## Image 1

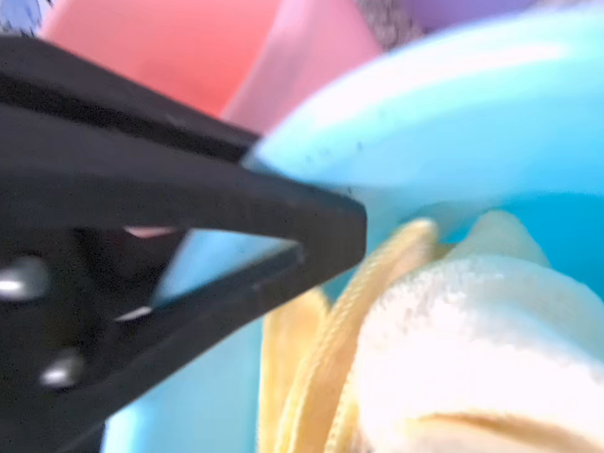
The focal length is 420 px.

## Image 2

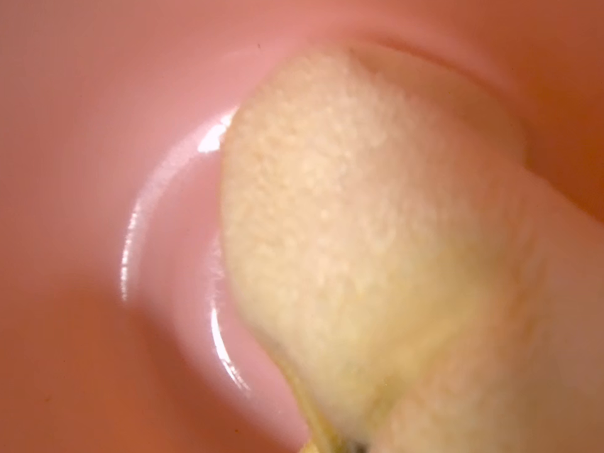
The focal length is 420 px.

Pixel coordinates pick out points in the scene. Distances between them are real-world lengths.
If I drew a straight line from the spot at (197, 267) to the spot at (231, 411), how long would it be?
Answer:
The spot at (197, 267) and the spot at (231, 411) are 47 millimetres apart.
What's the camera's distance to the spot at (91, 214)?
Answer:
The spot at (91, 214) is at a depth of 131 millimetres.
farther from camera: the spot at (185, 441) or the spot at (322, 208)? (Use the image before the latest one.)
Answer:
Of the spot at (185, 441) and the spot at (322, 208), the more distant from the viewpoint is the spot at (185, 441).
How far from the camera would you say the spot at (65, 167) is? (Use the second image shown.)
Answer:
The range from the camera to the spot at (65, 167) is 122 millimetres.
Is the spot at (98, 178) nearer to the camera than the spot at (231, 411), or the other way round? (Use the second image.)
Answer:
Of the spot at (98, 178) and the spot at (231, 411), the one nearer the lens is the spot at (98, 178).
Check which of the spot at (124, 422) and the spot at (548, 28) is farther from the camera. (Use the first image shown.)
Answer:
Of the spot at (124, 422) and the spot at (548, 28), the more remote from the camera is the spot at (124, 422).
